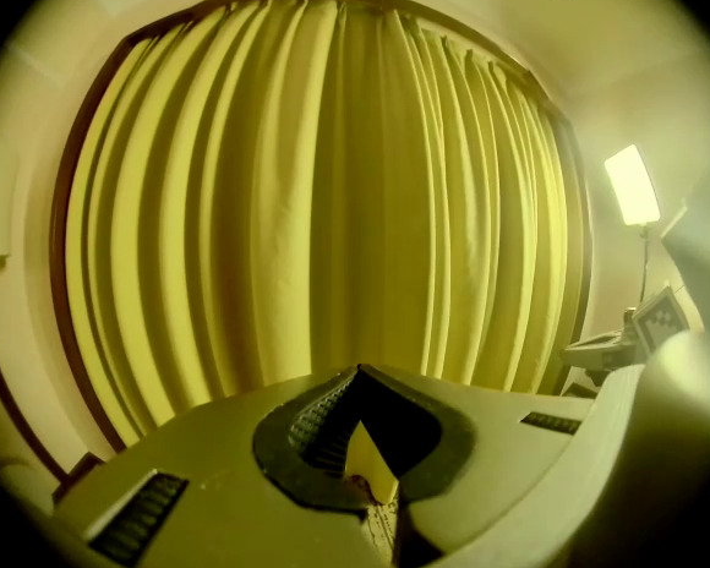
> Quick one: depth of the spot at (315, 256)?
The camera is 45.3 centimeters from the spot at (315, 256).
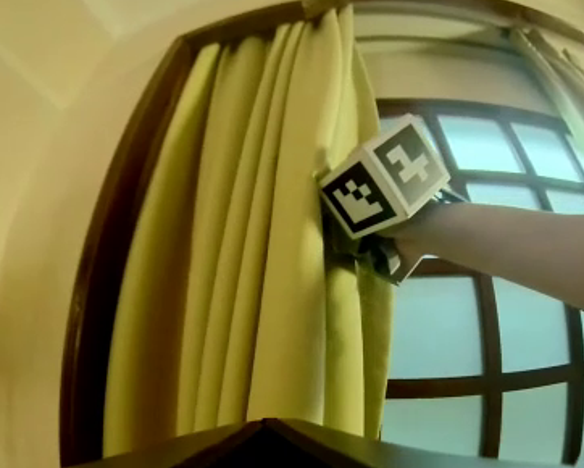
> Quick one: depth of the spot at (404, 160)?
The camera is 20.1 centimeters from the spot at (404, 160).
